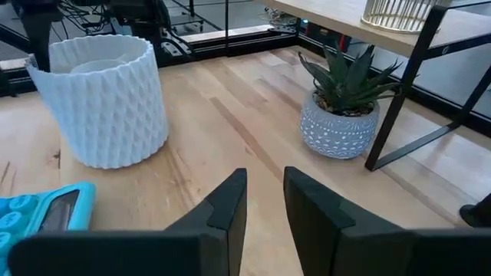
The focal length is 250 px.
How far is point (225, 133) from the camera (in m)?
0.35
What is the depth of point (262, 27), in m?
0.70
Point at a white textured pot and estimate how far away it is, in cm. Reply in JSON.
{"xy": [103, 100], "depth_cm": 24.3}
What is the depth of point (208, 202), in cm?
7.2
